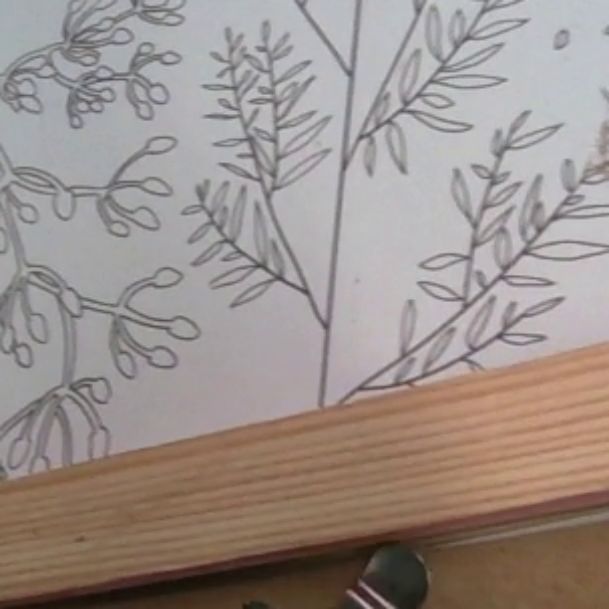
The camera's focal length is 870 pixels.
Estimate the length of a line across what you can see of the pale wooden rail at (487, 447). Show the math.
Physical span ≈ 1.6 cm
Opposite edges: (473, 377), (503, 521)
Apparent span = √((503 − 473)² + (521 − 377)²) = 147 px
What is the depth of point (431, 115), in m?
0.127
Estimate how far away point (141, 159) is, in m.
0.145
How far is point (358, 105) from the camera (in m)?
0.132
